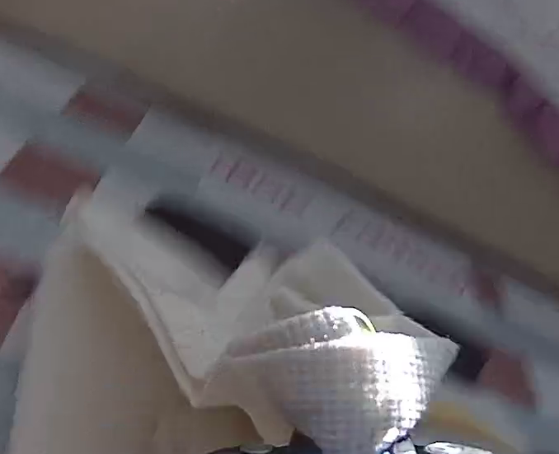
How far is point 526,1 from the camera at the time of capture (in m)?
0.54

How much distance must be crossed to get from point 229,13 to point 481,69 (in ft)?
0.84

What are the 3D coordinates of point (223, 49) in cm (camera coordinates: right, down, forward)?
(-5.8, -17.9, 60.4)

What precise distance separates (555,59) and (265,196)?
1.056ft

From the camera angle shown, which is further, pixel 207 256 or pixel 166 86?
pixel 166 86

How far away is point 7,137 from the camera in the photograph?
470mm

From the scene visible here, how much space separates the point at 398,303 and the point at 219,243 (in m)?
0.17

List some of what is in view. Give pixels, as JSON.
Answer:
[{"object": "cream garment", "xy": [337, 371]}]

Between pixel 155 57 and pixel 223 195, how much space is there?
182 millimetres

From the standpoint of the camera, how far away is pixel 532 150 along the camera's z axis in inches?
24.85

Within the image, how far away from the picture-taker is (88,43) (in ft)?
2.00

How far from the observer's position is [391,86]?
2.006 feet

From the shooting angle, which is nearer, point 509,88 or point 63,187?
point 63,187

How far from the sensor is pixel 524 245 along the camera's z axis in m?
0.69

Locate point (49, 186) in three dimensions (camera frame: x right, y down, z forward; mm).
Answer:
(-175, -33, 447)

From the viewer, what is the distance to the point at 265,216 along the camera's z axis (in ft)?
1.80

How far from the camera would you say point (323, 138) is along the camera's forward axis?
25.52 inches
